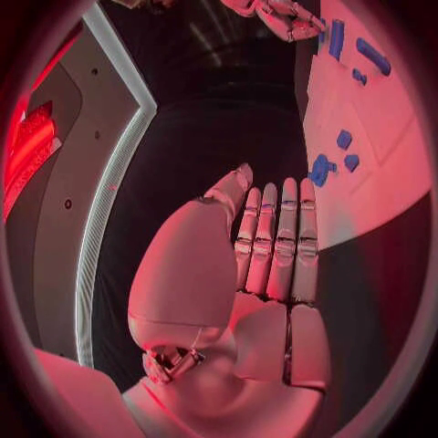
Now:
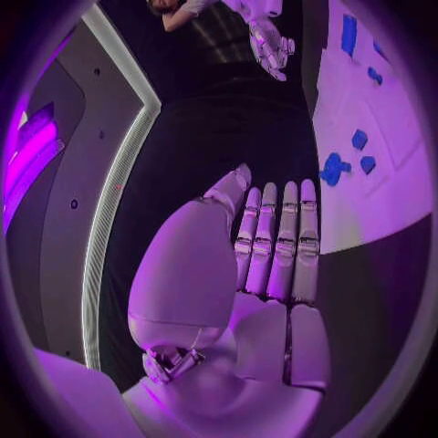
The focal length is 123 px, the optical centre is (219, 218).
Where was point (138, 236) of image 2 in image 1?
[132, 237]
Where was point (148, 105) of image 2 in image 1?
[144, 107]
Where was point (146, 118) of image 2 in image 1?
[142, 120]
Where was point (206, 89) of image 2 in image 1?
[202, 93]
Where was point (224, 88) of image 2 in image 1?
[220, 92]
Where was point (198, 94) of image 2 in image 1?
[194, 97]
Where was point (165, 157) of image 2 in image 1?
[160, 159]
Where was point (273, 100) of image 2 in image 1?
[267, 105]
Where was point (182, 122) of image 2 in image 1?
[178, 125]
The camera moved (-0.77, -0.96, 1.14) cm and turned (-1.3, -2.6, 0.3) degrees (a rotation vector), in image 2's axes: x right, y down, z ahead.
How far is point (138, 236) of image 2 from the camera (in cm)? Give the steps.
Match in image 1: (132, 237)
Lens distortion: too large to triangulate
Depth by eye ≈ 89.6 cm
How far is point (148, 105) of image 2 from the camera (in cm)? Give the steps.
Match in image 1: (144, 107)
Lens distortion: too large to triangulate
Depth by eye ≈ 123.9 cm
